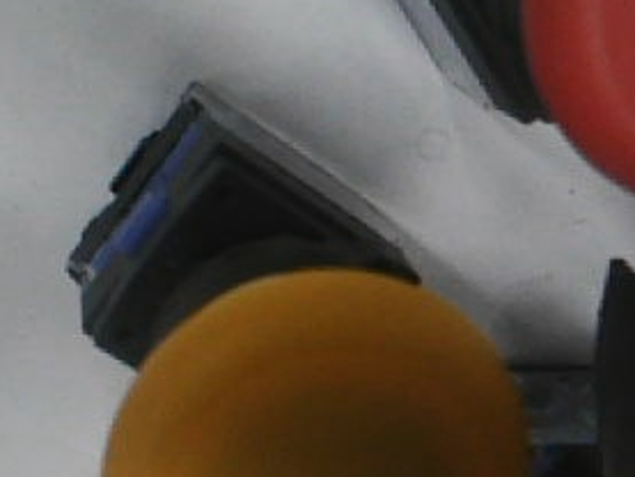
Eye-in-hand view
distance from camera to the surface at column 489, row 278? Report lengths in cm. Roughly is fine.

Approximately 18cm.

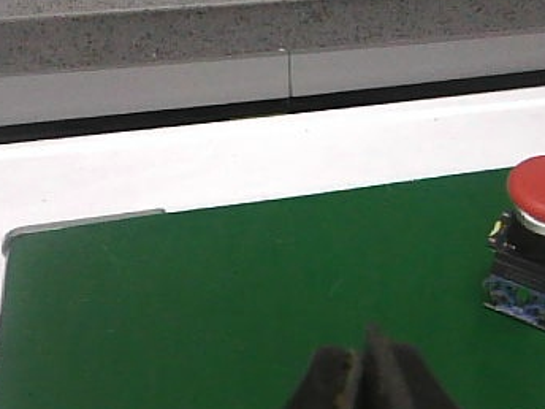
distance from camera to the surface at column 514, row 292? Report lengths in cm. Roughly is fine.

Approximately 34cm.

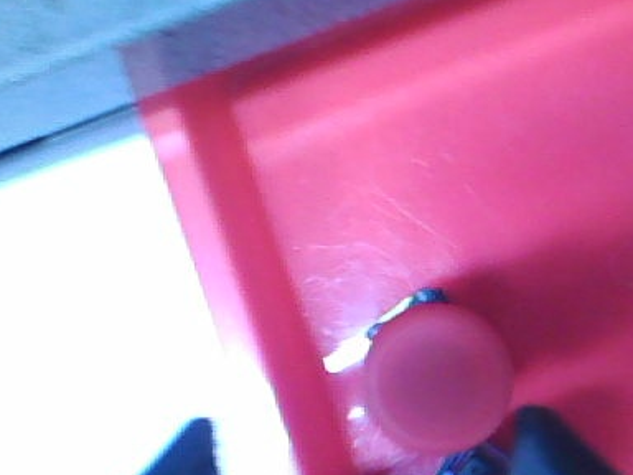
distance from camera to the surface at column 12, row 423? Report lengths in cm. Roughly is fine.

Approximately 30cm.

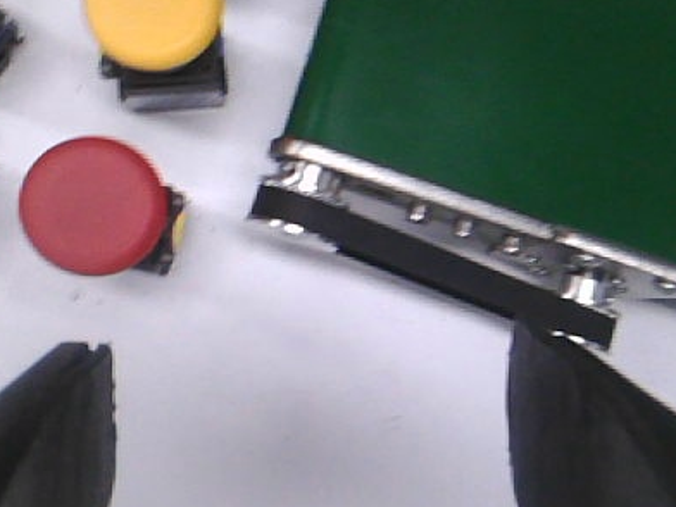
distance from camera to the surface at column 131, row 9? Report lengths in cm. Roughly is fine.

Approximately 23cm.

